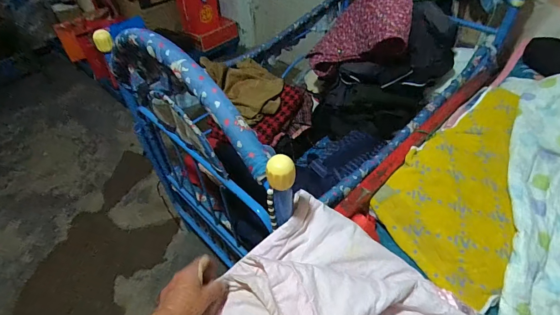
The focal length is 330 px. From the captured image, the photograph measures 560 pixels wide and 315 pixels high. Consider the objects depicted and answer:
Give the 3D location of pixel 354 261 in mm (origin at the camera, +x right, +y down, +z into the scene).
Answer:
(130, 182, 582)

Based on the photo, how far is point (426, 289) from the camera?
1.855ft

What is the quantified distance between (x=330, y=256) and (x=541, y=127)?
0.608 metres

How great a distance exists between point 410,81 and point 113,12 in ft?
6.464

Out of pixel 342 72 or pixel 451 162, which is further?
pixel 342 72

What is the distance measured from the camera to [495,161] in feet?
2.442

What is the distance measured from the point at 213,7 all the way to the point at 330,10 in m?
1.115

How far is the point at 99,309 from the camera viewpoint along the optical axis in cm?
137.1

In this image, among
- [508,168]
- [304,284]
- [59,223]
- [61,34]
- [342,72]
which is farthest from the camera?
[61,34]

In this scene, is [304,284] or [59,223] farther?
[59,223]

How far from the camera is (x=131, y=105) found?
0.961 metres

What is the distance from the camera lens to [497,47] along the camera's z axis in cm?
114.1

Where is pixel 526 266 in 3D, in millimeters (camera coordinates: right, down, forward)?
(450, 199, 610)

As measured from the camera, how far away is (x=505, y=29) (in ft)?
3.675

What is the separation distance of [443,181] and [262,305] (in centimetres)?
45.4

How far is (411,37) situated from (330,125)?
423 mm

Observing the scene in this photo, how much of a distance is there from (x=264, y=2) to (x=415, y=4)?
1565 millimetres

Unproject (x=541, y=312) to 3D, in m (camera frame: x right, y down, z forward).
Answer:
(0.475, 0.281, 0.607)

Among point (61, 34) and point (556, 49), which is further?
point (61, 34)

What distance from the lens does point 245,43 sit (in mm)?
2470

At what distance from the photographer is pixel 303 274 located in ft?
1.692

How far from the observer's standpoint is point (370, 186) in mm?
706

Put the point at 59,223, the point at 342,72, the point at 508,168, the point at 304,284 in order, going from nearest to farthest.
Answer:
the point at 304,284
the point at 508,168
the point at 342,72
the point at 59,223
